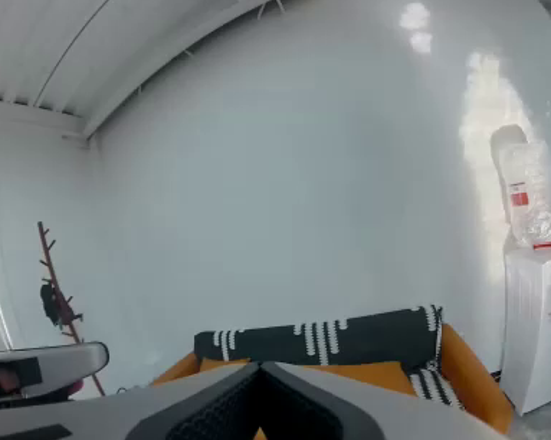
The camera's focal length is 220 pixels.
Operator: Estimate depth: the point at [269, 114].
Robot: About 117.0 cm.
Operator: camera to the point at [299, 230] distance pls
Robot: About 111.0 cm.
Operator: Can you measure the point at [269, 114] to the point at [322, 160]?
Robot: About 39.9 cm.
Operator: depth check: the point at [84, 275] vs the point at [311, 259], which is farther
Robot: The point at [84, 275].
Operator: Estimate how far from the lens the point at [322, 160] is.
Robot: About 108.2 cm.
